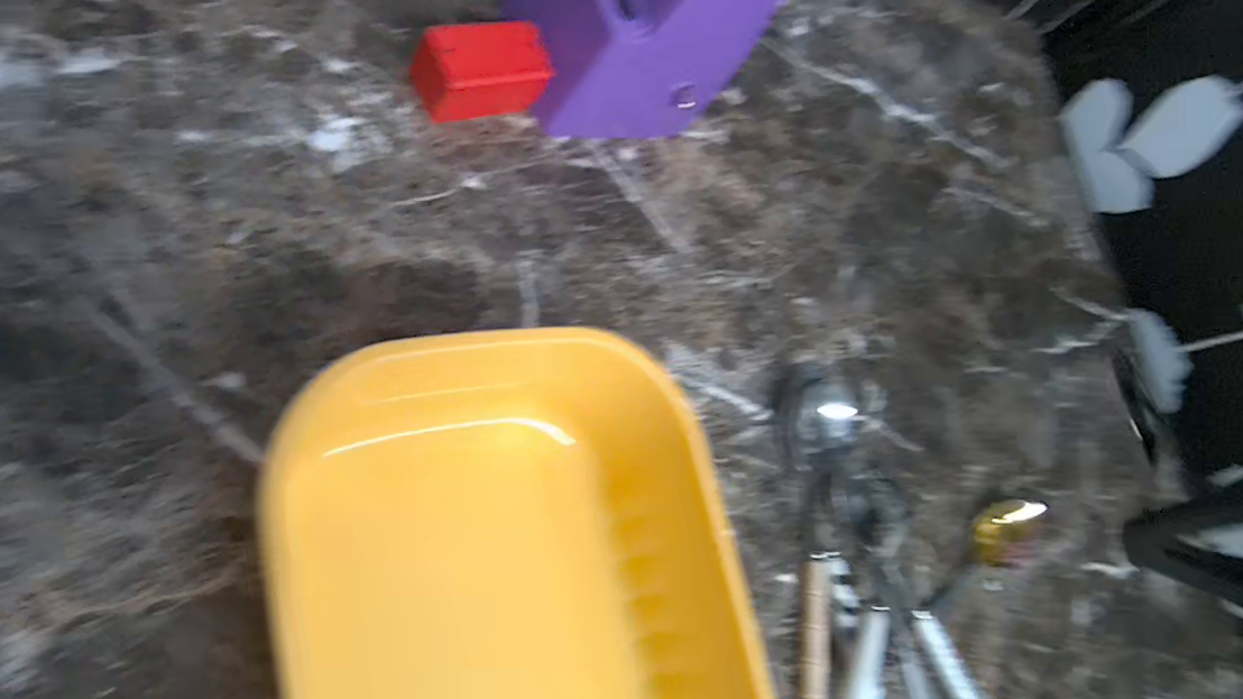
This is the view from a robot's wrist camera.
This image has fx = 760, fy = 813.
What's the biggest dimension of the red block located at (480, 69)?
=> It's about 6.4 cm long.
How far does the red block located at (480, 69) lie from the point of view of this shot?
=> 33.7 cm.
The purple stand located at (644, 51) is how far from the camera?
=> I'd say 35.2 cm.
